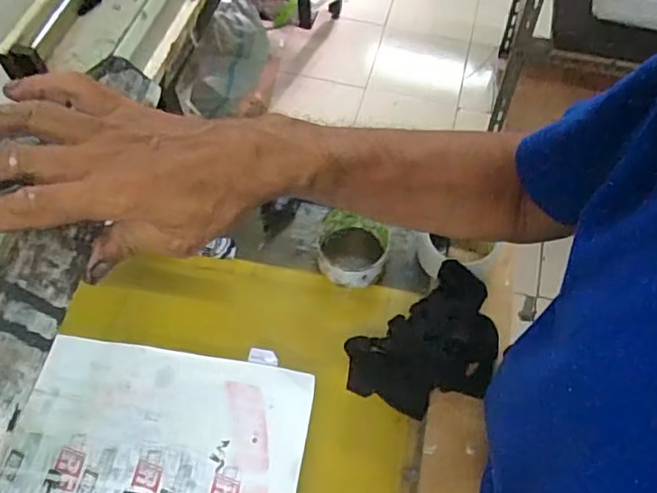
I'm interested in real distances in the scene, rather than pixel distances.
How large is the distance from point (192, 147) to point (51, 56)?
60.2cm

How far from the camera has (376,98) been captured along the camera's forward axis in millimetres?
1684

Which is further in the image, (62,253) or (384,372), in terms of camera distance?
(384,372)

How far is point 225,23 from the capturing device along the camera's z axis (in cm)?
149.2

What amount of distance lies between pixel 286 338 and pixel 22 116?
0.41m

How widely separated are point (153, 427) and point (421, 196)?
35.3 cm

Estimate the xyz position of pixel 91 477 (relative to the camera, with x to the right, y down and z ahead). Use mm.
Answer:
(-219, 213, 547)

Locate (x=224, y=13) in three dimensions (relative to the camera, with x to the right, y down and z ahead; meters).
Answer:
(-0.263, -0.588, 1.480)

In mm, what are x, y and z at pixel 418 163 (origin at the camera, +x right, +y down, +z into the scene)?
(61, -56, 390)

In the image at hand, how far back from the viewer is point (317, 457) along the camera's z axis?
1.921ft

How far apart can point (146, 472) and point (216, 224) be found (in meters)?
0.33

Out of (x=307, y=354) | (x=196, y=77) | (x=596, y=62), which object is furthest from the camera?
(x=196, y=77)

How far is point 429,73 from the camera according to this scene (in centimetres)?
202.0

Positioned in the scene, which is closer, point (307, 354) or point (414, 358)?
point (414, 358)

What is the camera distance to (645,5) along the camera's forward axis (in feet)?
4.11

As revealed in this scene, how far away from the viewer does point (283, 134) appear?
0.35 m

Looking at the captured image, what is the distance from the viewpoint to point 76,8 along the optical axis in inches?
33.39

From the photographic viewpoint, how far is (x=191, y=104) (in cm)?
135.5

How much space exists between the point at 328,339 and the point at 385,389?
0.10 metres

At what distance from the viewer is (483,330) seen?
57.8cm

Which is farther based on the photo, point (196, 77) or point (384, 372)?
point (196, 77)

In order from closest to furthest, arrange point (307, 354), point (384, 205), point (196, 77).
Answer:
point (384, 205) < point (307, 354) < point (196, 77)

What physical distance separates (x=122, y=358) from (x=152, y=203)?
32.7 centimetres
